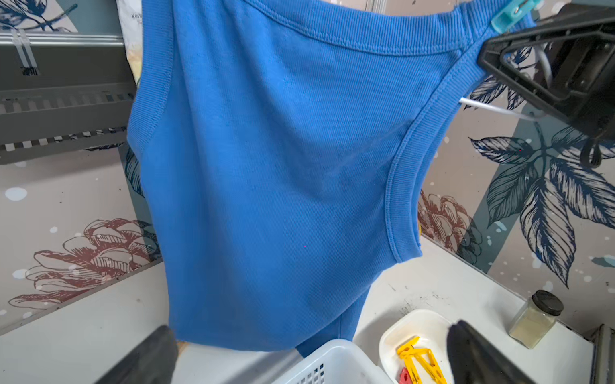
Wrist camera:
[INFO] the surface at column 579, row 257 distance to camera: 590mm.
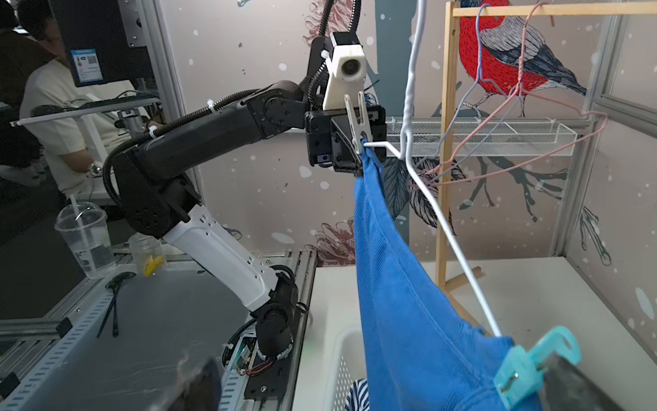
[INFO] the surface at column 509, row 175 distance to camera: 846mm.
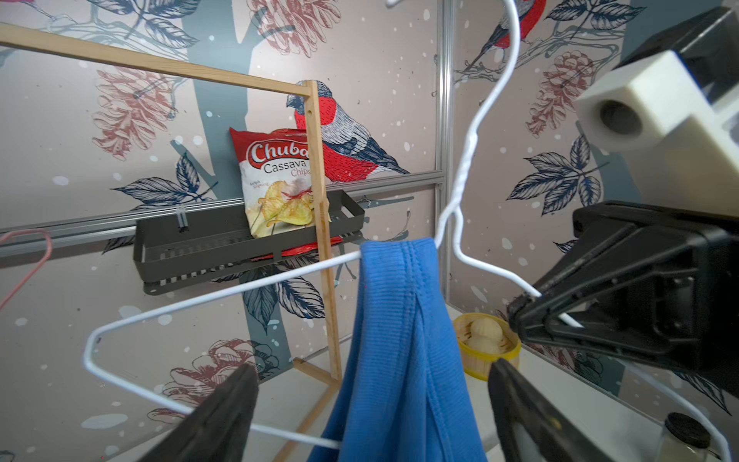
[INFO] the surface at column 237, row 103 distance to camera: 550mm.
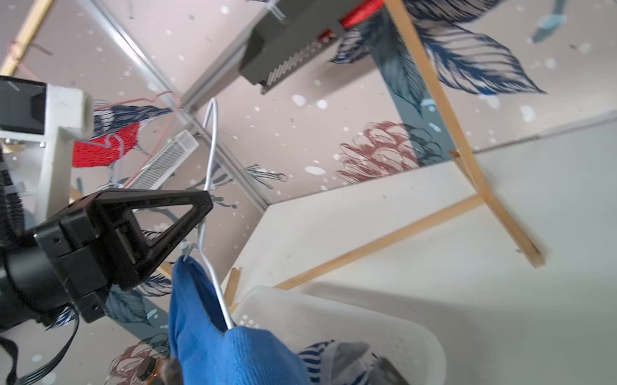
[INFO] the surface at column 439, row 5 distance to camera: 526mm.
